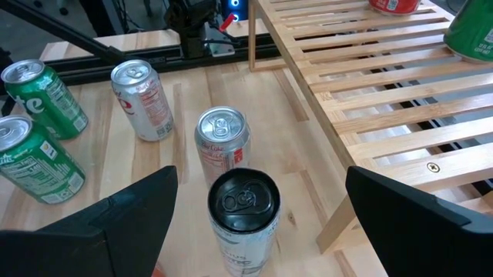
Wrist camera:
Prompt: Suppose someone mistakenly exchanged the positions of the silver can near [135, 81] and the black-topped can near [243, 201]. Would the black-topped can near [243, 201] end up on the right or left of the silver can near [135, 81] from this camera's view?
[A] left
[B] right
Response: [A]

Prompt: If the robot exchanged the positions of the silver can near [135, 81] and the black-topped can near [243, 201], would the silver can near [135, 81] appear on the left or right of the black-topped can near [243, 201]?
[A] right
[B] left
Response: [A]

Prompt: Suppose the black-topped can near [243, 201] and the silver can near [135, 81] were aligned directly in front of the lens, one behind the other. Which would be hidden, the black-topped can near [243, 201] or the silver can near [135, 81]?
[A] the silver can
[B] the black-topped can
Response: [A]

